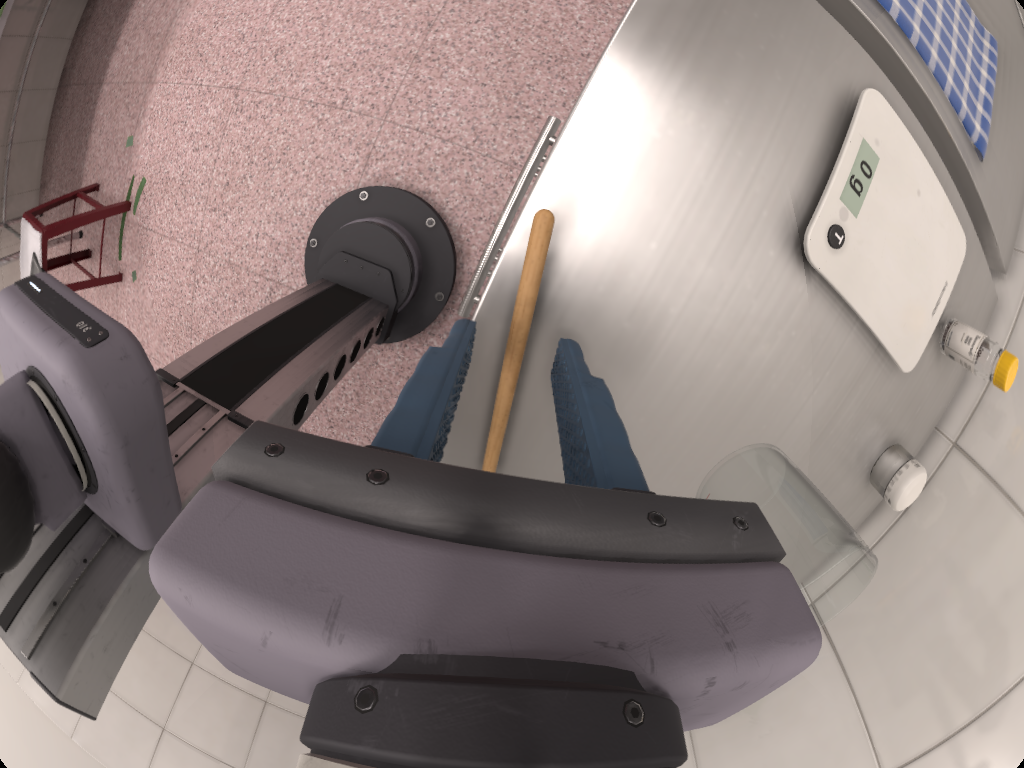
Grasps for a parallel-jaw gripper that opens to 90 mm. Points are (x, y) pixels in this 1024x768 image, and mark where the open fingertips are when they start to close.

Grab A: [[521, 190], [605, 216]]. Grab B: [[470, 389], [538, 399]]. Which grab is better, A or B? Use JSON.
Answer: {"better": "B", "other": "slips"}

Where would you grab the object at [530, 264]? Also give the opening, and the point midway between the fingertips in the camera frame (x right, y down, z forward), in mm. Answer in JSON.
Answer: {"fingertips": [[488, 348], [538, 357]], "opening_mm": 34, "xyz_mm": [1, -20, 250]}

